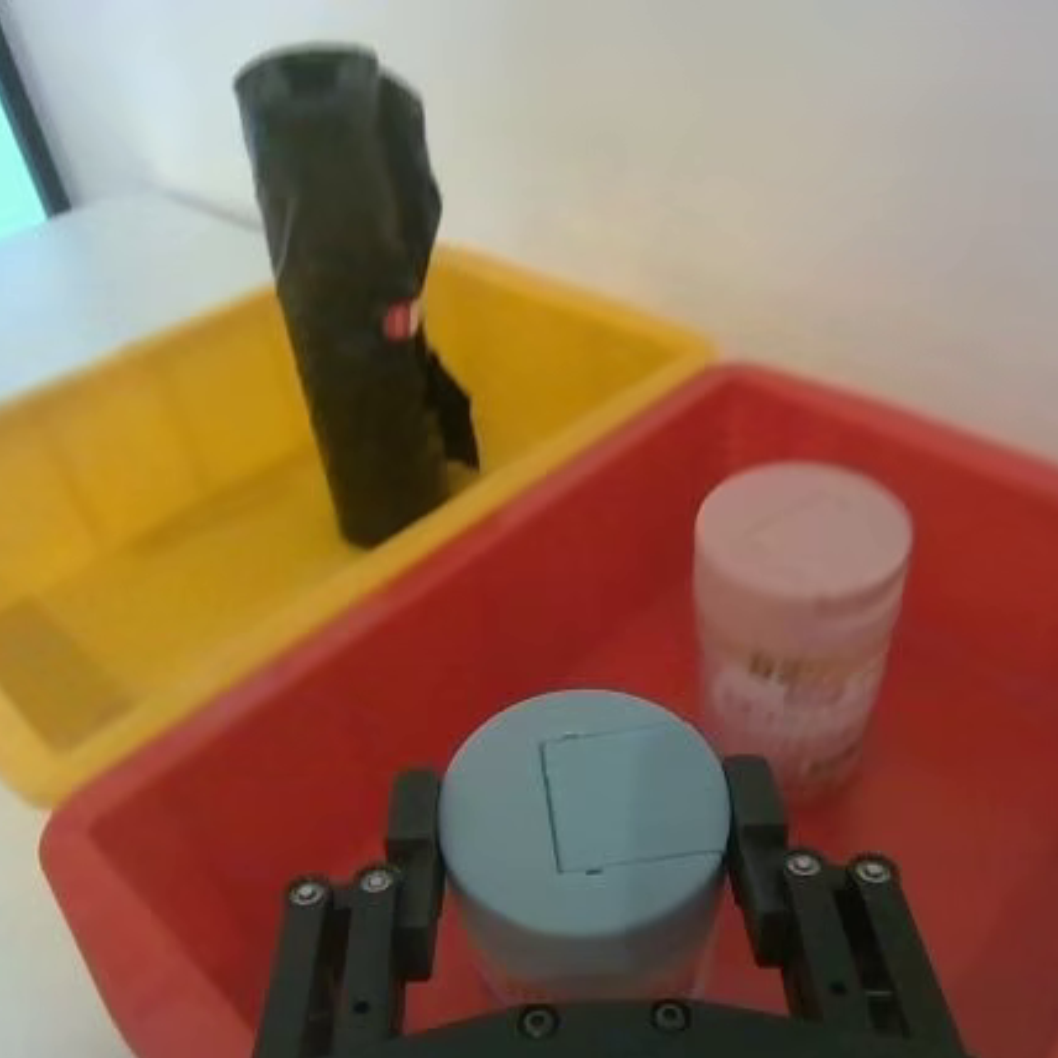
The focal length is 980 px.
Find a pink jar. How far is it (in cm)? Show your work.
Position in the image: (802, 542)
Opposite edges: (697, 608), (888, 646)
Apparent size = √((888 - 697)² + (646 - 608)²) = 195 px
Physical size ≈ 4.5 cm
Distance from the camera = focal length × physical size / apparent size = 980 × 4.5 / 195 = 22.6 cm
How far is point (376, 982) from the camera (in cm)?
13.6
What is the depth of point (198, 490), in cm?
37.9
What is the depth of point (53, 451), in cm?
33.3
